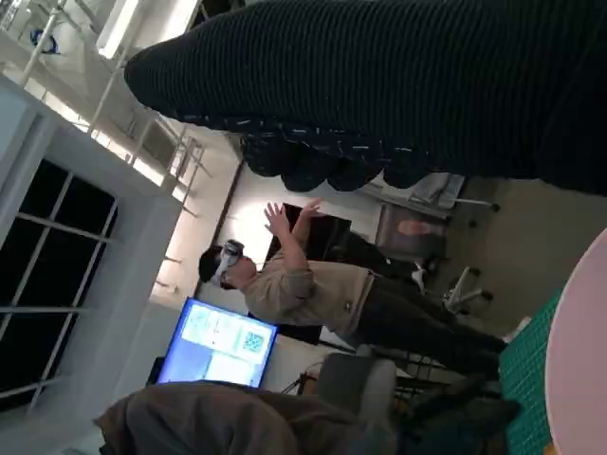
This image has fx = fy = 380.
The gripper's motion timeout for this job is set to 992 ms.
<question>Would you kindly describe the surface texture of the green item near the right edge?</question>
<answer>A fine, bumpy or woven-looking texture.</answer>
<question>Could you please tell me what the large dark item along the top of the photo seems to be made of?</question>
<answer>It seems to be made of a ribbed, dark fabric or rubbery material.</answer>
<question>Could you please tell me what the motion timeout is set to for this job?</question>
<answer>It is set to 992 ms.</answer>
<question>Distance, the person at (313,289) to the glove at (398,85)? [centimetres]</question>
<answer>about 135.3 cm</answer>
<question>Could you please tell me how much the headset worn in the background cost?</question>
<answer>I'm afraid the photo can't show what the headset cost.</answer>
